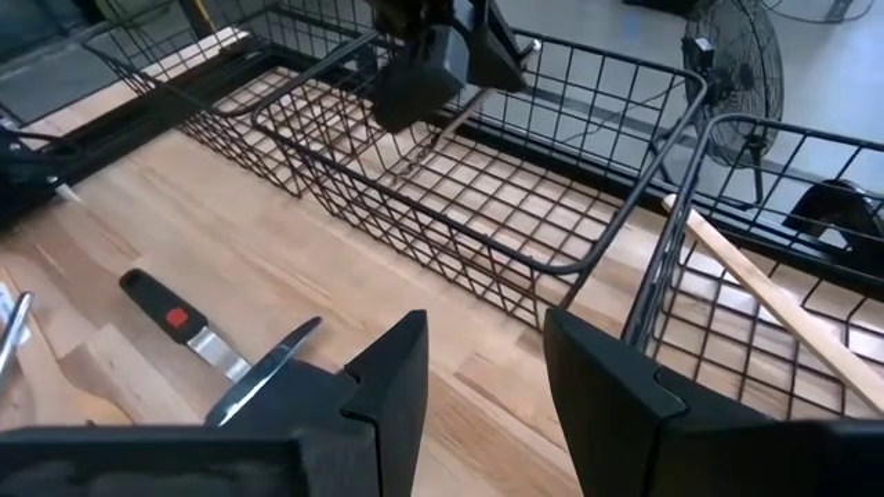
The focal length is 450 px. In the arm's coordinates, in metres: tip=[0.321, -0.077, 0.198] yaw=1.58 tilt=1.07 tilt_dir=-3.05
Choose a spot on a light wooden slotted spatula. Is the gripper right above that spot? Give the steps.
Light wooden slotted spatula: at (69, 406)
Spot straight below the gripper: below the picture
Error right in the picture ≈ -0.318 m
Error up in the picture ≈ 0.065 m
Picture right, in the arm's axes = (cos(yaw), sin(yaw)) = (cos(1.58), sin(1.58)) = (-0.009, 1.000)
Picture up, in the arm's axes = (-sin(yaw), cos(yaw)) = (-1.000, -0.009)
Move = error right * picture right + error up * picture up = -0.318 * (-0.009, 1.000) + 0.065 * (-1.000, -0.009) = (-0.062, -0.319) m
New position = tip + move = (0.321, -0.077) + (-0.062, -0.319) = (0.259, -0.396) m
Distance to move = sqrt((-0.062)^2 + (-0.319)^2) = 0.325 m
Lined up (within 0.02 m)? 0.325 >= 0.02, so no
